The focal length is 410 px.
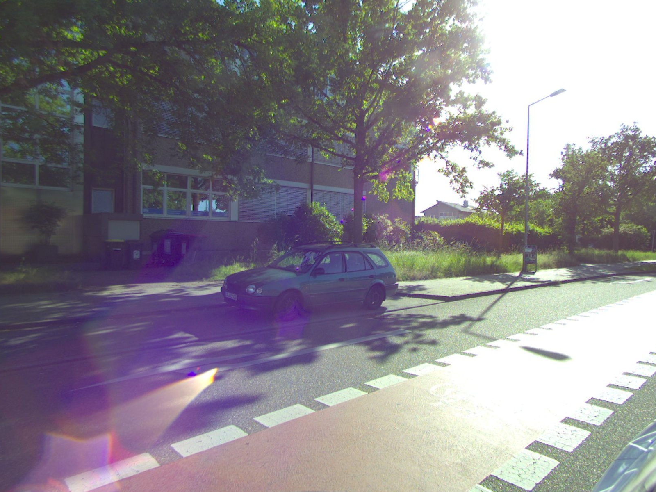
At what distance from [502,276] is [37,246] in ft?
57.2

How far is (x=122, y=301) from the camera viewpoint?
328 inches

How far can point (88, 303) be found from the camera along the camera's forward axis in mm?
7895

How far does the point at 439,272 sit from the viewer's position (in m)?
16.2

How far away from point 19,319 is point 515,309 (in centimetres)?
987

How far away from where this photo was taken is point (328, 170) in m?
26.2

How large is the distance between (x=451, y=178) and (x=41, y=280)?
16.3 m

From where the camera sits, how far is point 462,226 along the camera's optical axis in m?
28.7

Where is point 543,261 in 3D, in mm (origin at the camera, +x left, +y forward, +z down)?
(-11877, 22897, 842)

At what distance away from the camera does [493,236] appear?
28219mm

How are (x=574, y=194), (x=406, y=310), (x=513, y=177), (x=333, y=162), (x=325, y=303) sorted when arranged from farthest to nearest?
1. (x=574, y=194)
2. (x=333, y=162)
3. (x=513, y=177)
4. (x=406, y=310)
5. (x=325, y=303)

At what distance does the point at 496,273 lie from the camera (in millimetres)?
17721

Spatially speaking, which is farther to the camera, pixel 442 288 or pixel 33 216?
pixel 33 216

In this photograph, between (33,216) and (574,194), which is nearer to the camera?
(33,216)

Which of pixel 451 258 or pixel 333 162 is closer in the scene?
pixel 451 258

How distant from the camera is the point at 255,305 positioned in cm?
749

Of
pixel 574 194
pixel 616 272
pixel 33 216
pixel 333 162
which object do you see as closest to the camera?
pixel 33 216

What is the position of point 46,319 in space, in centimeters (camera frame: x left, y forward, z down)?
(469, 665, 117)

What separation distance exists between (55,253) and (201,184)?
33.1ft

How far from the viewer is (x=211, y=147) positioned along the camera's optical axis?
1043 centimetres

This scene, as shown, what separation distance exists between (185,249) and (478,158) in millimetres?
11906

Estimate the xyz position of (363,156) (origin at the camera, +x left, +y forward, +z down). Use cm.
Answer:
(-136, 1571, -332)

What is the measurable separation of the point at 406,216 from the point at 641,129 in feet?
81.1
